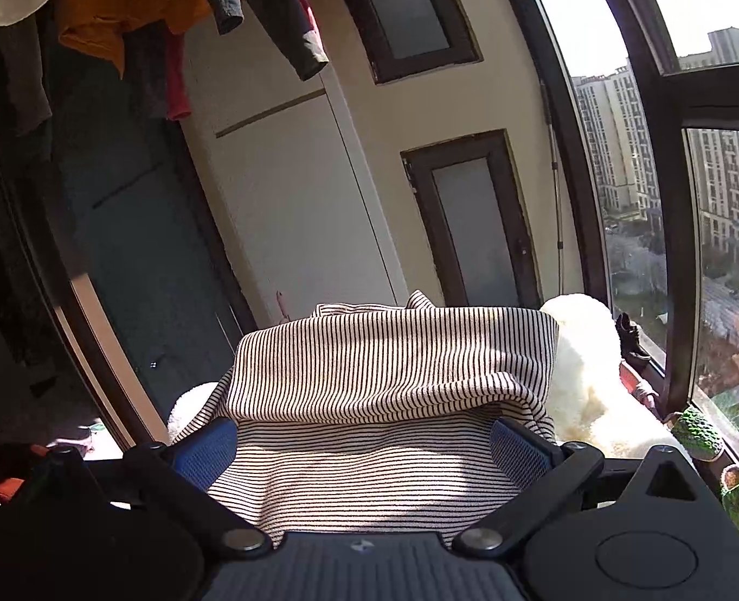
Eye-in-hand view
Relative to the camera, the spot at 550,42 sits at a depth of 49.7 in.
Relative to the camera, the striped garment near 391,368 sits at a depth of 12.6 in.
Relative to the camera, the spot at 645,371 sits at a depth of 48.9 in.
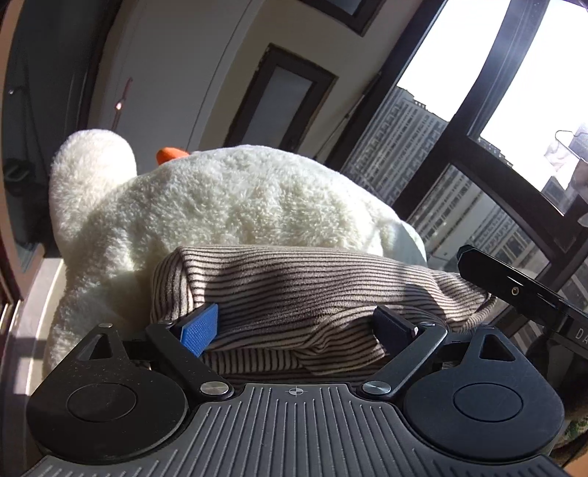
Relative to the camera, the large white plush toy near 228,205 sits at a depth of 8.1 in.
Relative to the camera, the striped garment near 312,294 sits at a depth of 5.9 in.
Relative to the camera, the spot at 407,59 sits at a depth of 50.1 in.
